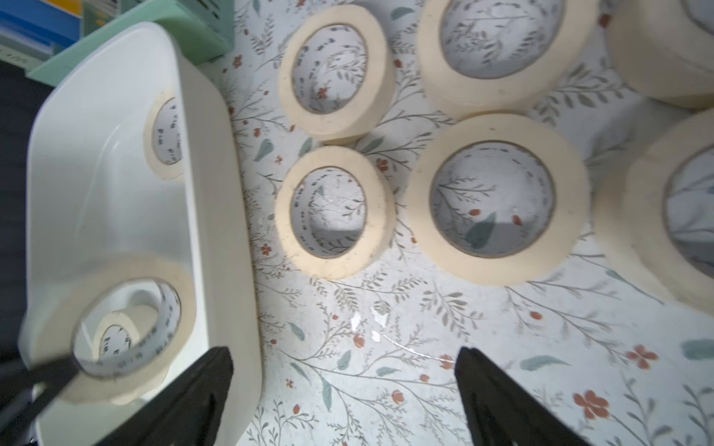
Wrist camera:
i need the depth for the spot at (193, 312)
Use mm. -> 263 mm
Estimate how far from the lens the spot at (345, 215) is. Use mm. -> 268 mm
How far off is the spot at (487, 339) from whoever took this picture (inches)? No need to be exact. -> 8 in
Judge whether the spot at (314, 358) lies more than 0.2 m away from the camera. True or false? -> true
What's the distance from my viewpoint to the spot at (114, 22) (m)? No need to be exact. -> 0.30 m
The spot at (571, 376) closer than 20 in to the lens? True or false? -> true
